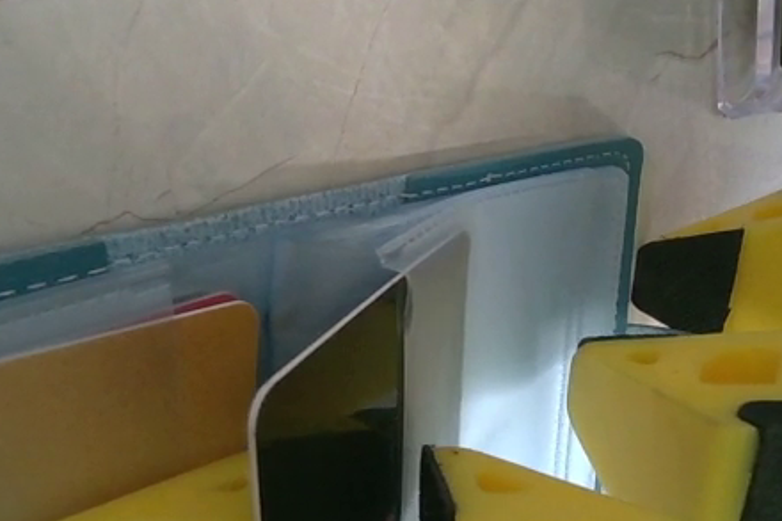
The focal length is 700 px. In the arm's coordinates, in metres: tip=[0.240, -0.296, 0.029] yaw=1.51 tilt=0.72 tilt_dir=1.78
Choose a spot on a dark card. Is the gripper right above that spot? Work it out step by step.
Dark card: pixel (335, 473)
Where the gripper would land: (363, 483)
Offset right in the picture ≈ -0.010 m
Offset up in the picture ≈ 0.010 m
Picture right, in the arm's axes = (cos(yaw), sin(yaw)) = (cos(1.51), sin(1.51)) = (0.061, 0.998)
Picture up, in the arm's axes = (-sin(yaw), cos(yaw)) = (-0.998, 0.061)
Move = offset right · picture right + offset up · picture up = -0.010 · (0.061, 0.998) + 0.010 · (-0.998, 0.061) = (-0.011, -0.009) m
Target = tip + move = (0.240, -0.296) + (-0.011, -0.009) = (0.229, -0.305) m
Length of the move = √((-0.011)² + (-0.009)²) = 0.014 m
Lined up (within 0.02 m)? 0.014 < 0.02, so yes
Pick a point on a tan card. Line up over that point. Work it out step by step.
Tan card: pixel (86, 413)
Where the gripper would land: (363, 483)
Offset right in the picture ≈ -0.031 m
Offset up in the picture ≈ 0.020 m
Picture right, in the arm's axes = (cos(yaw), sin(yaw)) = (cos(1.51), sin(1.51)) = (0.061, 0.998)
Picture up, in the arm's axes = (-sin(yaw), cos(yaw)) = (-0.998, 0.061)
Move = offset right · picture right + offset up · picture up = -0.031 · (0.061, 0.998) + 0.020 · (-0.998, 0.061) = (-0.022, -0.030) m
Target = tip + move = (0.240, -0.296) + (-0.022, -0.030) = (0.218, -0.326) m
Length of the move = √((-0.022)² + (-0.030)²) = 0.037 m
Already lined up (within 0.02 m)? 0.037 ≥ 0.02, so no
